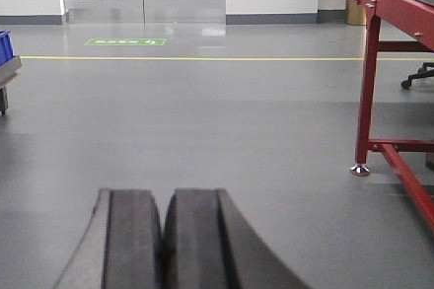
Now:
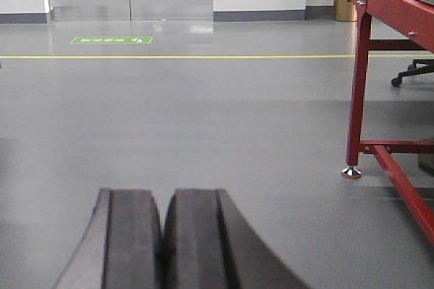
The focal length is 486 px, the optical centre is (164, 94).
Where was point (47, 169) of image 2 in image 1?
[65, 163]
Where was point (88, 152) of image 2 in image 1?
[104, 148]
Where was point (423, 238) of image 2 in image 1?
[428, 232]
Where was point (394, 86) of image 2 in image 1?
[403, 88]
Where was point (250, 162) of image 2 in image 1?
[260, 159]
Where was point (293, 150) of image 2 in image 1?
[303, 148]
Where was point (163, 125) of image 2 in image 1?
[176, 124]
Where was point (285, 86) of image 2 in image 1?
[296, 87]
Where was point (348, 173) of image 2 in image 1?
[357, 170]
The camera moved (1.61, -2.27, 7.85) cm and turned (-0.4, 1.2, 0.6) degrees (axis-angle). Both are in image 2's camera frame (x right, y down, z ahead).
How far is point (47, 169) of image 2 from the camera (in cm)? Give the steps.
Same point in image 1: (65, 163)
Lens distortion: small
With the camera's turn undone = (65, 163) rotated by (0.4, -1.2, -0.6) degrees = (55, 161)
Parallax in x = 55 - 47 = 8 px, too small to triangulate
Estimated depth ≈ 211.8 cm
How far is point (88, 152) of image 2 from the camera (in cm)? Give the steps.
Same point in image 1: (104, 148)
Lens distortion: small
With the camera's turn undone = (104, 148) rotated by (0.4, -1.2, -0.6) degrees = (94, 145)
Parallax in y = 145 - 152 = -7 px, too small to triangulate
Estimated depth ≈ 226.0 cm
